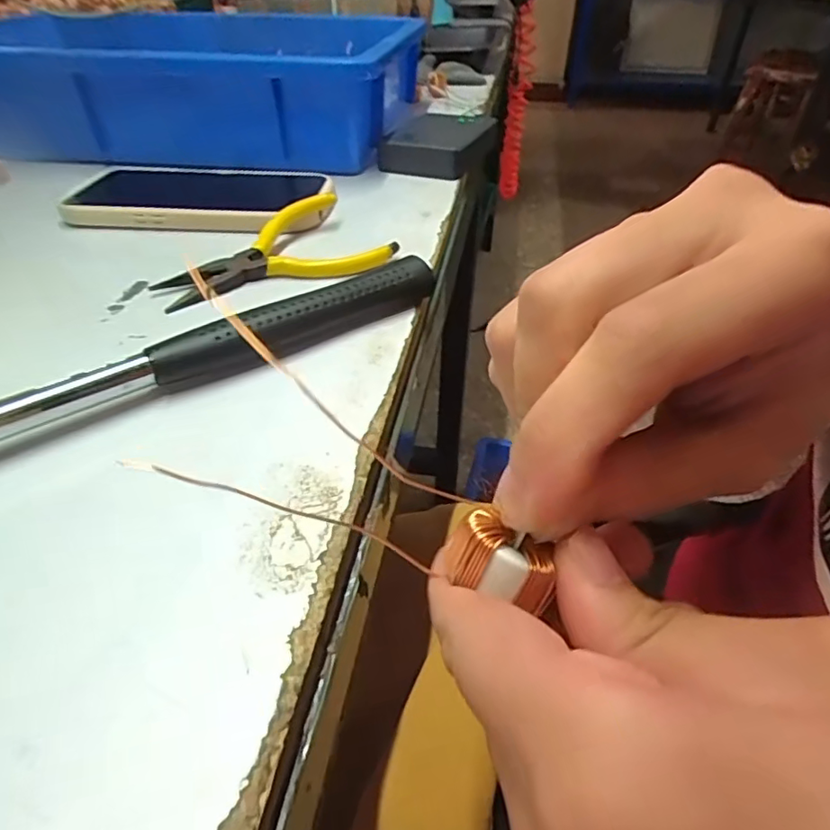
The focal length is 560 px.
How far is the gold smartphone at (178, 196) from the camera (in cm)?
36.4
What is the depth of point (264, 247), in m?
0.293
